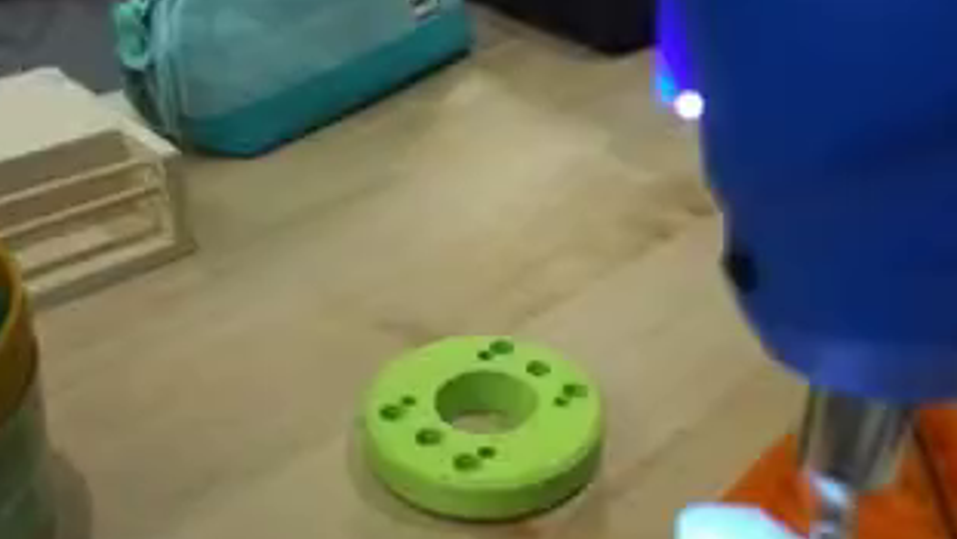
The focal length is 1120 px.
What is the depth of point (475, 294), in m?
0.507
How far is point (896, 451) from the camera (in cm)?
11.0
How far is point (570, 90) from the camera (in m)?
0.691
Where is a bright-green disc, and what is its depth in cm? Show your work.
Location: (484, 405)
Opposite edges: (364, 428), (601, 428)
Apparent size = 601 - 364 = 237 px
True size ≈ 8.5 cm
Depth = focal length × true size / apparent size = 1120 × 8.5 / 237 = 40.2 cm
